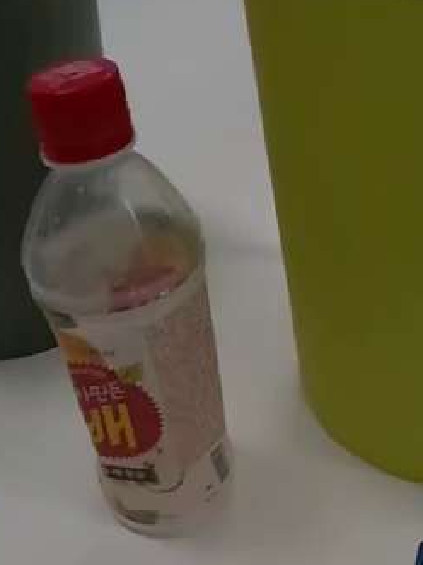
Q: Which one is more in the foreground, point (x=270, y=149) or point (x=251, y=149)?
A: Point (x=270, y=149) is closer to the camera.
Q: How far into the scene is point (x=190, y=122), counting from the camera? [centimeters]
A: Roughly 68.3 cm.
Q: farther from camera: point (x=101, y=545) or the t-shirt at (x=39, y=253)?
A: I'd need a view that shows the t-shirt, and this one doesn't.
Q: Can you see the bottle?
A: yes
